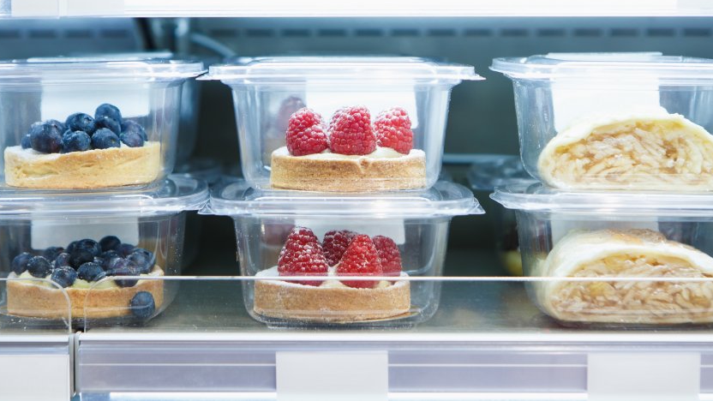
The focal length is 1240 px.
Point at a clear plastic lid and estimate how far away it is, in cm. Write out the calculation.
Position in the image: (340, 69)
Endpoints: (204, 74), (482, 77)
Size in pixels = √((482 - 204)² + (77 - 74)²) = 278 px
Physical size ≈ 14.3 cm
Distance = focal length × physical size / size in pixels = 1240 × 14.3 / 278 = 63.8 cm
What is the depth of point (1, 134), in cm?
63.8
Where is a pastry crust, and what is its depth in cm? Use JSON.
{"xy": [634, 292], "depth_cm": 60.7}
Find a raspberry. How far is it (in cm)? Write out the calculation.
Position in the image: (302, 256)
Endpoints: (294, 228), (312, 284)
Size in pixels = √((312 - 294)² + (284 - 228)²) = 59 px
Physical size ≈ 2.9 cm
Distance = focal length × physical size / size in pixels = 1240 × 2.9 / 59 = 60.9 cm
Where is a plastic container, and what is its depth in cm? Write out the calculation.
Position in the image: (353, 215)
Endpoints: (240, 254), (443, 251)
Size in pixels = √((443 - 240)² + (254 - 251)²) = 203 px
Physical size ≈ 10.3 cm
Distance = focal length × physical size / size in pixels = 1240 × 10.3 / 203 = 62.9 cm
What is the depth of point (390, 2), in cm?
58.3
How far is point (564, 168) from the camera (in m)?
0.637
